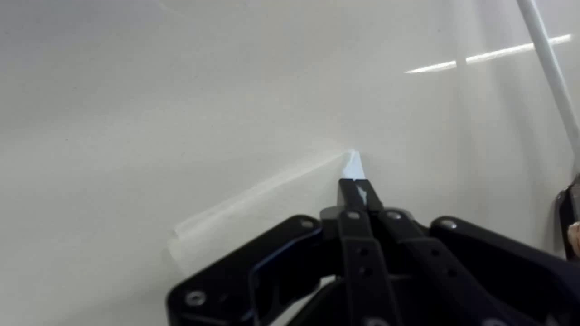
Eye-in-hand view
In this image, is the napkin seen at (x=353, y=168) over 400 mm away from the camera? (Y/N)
N
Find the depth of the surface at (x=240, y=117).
That's 251 mm.
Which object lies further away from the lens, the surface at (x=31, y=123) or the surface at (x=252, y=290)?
I think the surface at (x=31, y=123).
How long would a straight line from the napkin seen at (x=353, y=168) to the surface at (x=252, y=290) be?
About 188 mm.
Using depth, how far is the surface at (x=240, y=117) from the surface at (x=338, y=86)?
My estimate is 81 mm.
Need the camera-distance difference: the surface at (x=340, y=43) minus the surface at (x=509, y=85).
About -39 mm.
